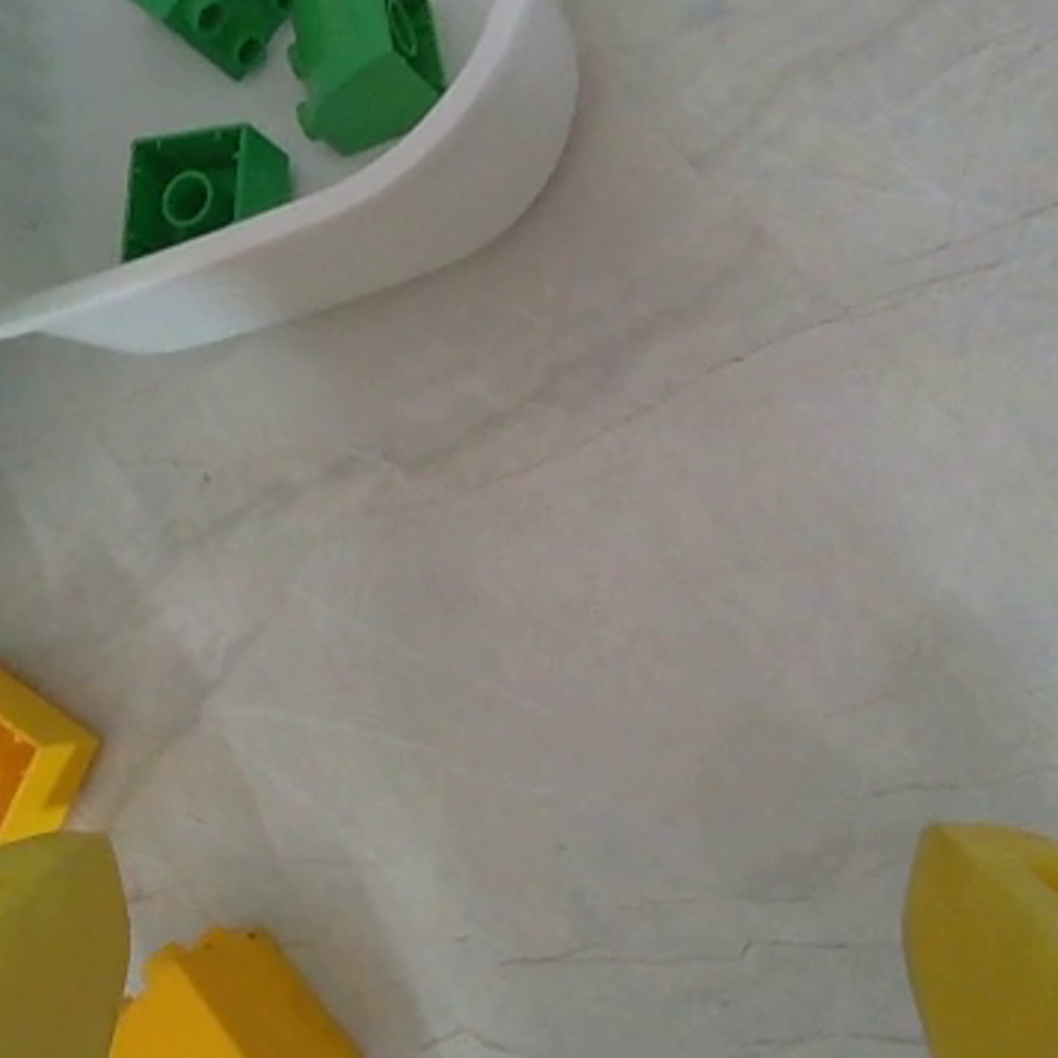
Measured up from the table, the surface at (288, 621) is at 0 millimetres.
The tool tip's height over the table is 140 millimetres.
